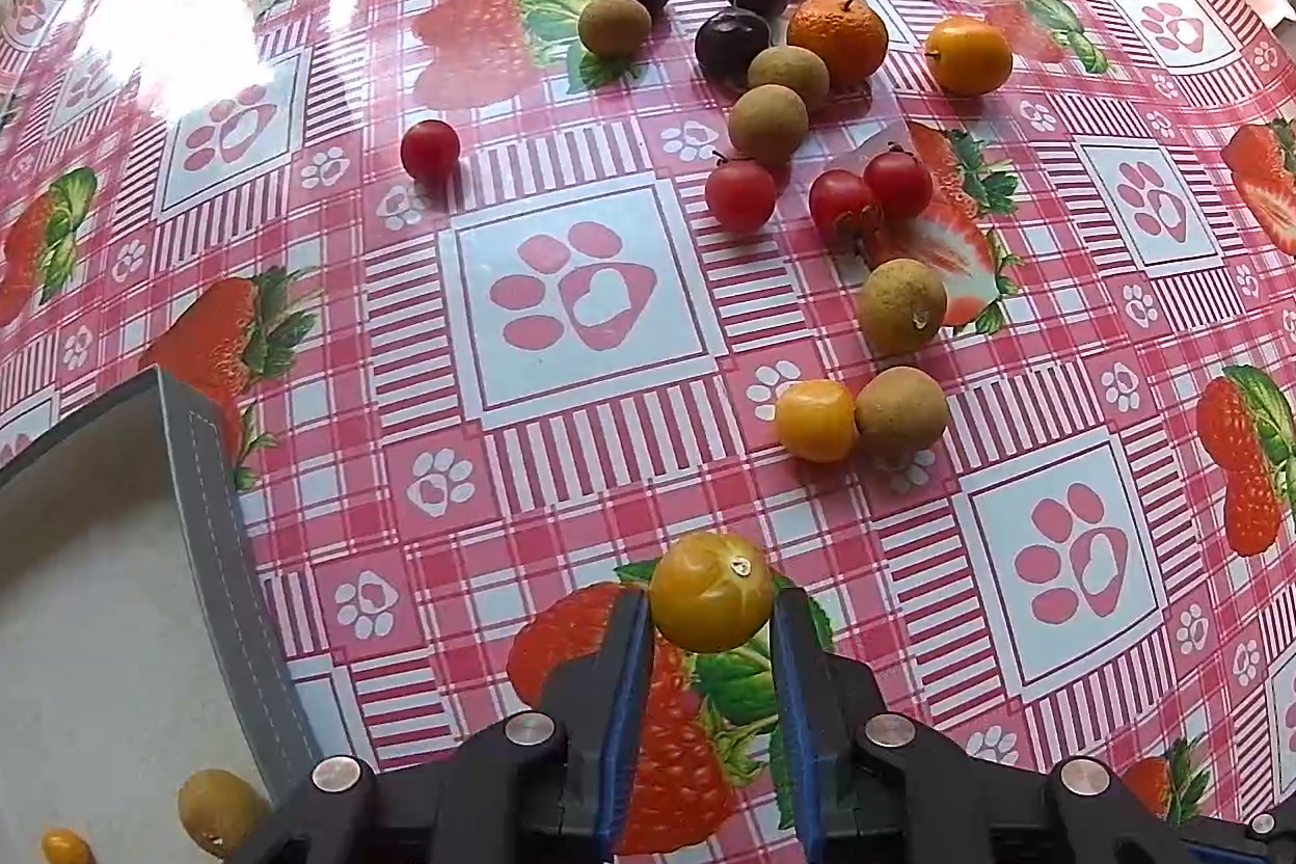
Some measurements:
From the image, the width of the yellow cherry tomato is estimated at 2cm.
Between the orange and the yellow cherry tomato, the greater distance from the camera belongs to the orange.
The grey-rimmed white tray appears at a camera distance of 13cm.
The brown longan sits 16cm from the camera.
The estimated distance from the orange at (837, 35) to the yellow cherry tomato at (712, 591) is 19cm.
